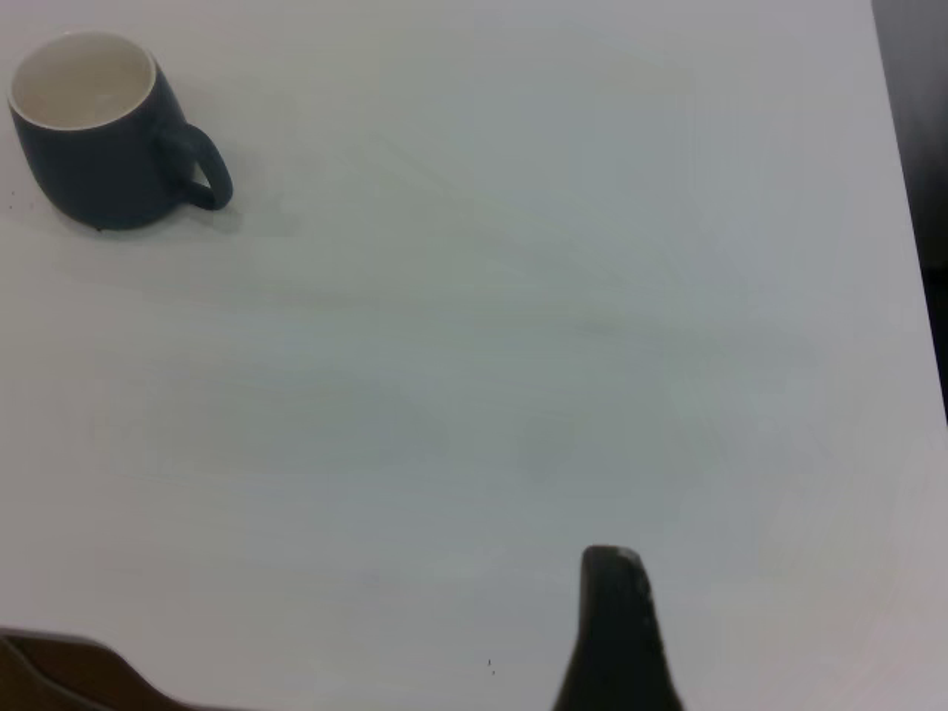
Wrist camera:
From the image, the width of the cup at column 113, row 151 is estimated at 3.8 in.
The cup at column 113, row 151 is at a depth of 19.8 in.
